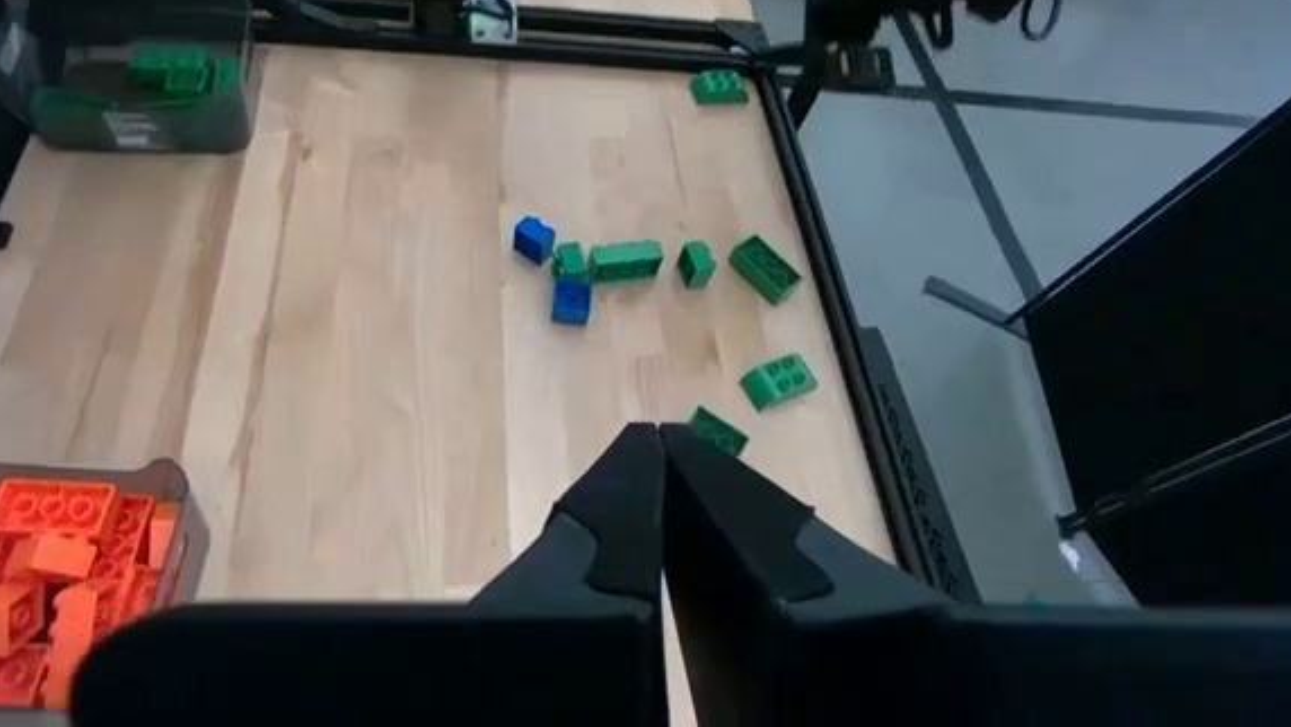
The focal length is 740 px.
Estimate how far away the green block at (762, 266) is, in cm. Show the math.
Real size ≈ 6.6 cm
Edge pixels: (739, 244), (789, 293)
Size in the image = √((789 - 739)² + (293 - 244)²) = 70 px
Depth = focal length × real size / size in the image = 740 × 6.6 / 70 = 69.8 cm
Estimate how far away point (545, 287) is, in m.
0.654
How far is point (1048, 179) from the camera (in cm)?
224.8
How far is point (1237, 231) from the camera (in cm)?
130.2
